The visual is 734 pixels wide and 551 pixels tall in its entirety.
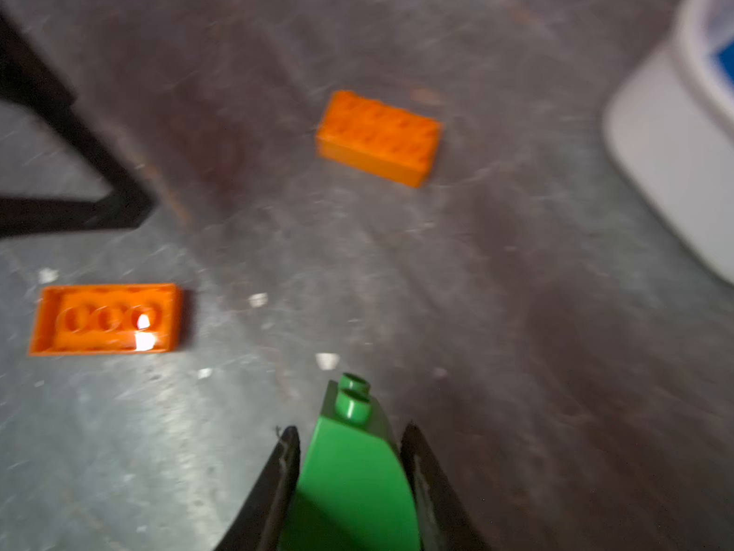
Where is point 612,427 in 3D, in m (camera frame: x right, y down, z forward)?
(0.125, 0.073, 0.174)

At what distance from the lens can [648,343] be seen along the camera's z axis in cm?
18.6

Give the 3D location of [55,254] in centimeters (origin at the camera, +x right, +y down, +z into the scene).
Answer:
(-17.5, -1.1, 16.3)

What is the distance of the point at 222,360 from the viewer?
0.527ft

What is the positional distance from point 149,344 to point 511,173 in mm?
224

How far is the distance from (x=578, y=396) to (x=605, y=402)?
0.014m

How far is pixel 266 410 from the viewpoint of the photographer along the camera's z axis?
6.22 inches

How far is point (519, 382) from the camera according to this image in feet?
0.571

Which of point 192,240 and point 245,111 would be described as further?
point 245,111

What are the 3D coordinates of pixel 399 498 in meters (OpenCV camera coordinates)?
(0.007, 0.047, 0.073)

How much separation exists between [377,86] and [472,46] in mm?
75

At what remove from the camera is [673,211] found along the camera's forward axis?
7.44 inches

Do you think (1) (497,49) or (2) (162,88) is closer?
(2) (162,88)

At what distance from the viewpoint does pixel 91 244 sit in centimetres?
16.7

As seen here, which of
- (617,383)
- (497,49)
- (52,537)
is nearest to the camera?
(52,537)

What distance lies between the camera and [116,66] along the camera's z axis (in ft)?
0.633

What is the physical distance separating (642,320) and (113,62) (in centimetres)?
35.8

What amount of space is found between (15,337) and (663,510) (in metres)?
0.337

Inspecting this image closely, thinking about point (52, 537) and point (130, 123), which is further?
point (130, 123)

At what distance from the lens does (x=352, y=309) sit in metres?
0.174

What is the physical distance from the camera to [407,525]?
0.072 metres

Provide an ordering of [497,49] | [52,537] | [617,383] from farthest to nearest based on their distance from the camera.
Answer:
[497,49]
[617,383]
[52,537]

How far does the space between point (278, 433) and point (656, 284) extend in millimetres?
224
